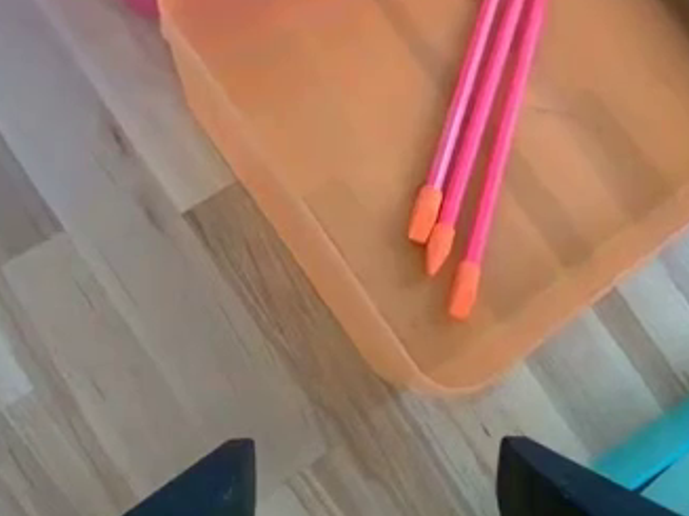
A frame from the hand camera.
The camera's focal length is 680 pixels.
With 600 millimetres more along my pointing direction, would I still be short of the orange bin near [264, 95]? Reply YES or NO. NO.
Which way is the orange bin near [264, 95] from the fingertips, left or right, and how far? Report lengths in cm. I need to move sideways to line up with the orange bin near [264, 95], and the move is 3.6 centimetres to the left.
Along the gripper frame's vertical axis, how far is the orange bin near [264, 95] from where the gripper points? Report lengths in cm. For the arm to point straight at the orange bin near [264, 95], its up/down shift in the gripper's own frame is 5.5 centimetres up.
